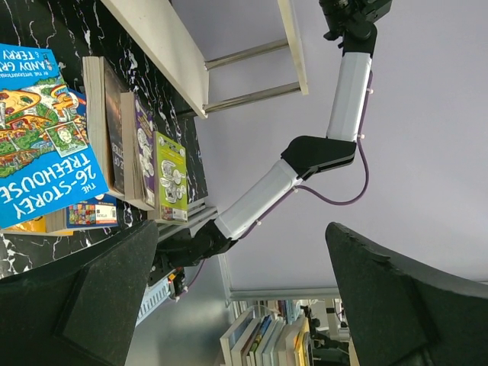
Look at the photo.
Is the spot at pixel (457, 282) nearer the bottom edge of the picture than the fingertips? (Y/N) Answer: Y.
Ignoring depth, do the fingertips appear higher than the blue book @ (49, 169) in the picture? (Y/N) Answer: N.
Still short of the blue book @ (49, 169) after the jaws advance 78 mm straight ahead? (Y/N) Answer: Y.
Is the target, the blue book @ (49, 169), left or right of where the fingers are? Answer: Should be left.
